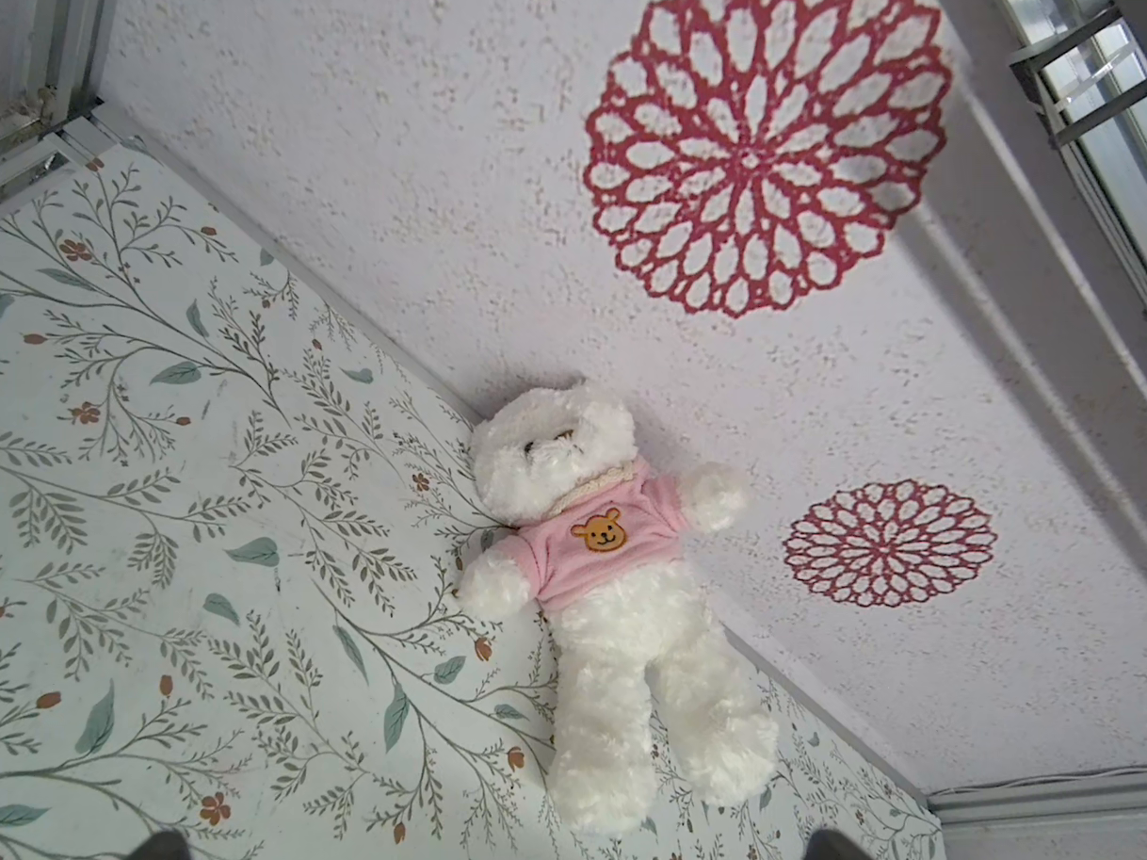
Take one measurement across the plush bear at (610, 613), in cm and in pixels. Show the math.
True size ≈ 29.4 cm
Edges: (584, 385), (636, 827)
Size in the image = √((636 − 584)² + (827 − 385)²) = 445 px
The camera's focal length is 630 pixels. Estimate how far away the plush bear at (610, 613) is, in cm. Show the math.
Depth = focal length × true size ÷ size in the image = 630 × 29.4 ÷ 445 = 41.6 cm
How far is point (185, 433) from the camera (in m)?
0.381
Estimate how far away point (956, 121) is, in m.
0.356
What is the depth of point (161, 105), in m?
0.461
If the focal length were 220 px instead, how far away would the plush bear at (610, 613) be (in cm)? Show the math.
Depth = focal length × true size ÷ size in the image = 220 × 29.4 ÷ 445 = 14.5 cm
